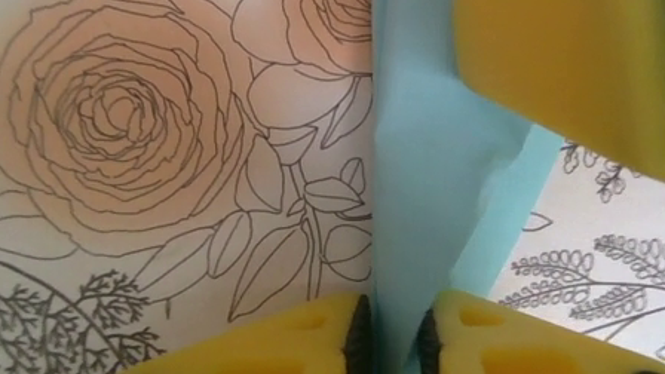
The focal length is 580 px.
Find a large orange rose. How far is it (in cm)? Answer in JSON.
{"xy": [125, 131], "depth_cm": 8.9}
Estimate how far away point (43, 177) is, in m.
0.086
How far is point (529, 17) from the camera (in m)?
0.068
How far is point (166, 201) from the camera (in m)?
0.090
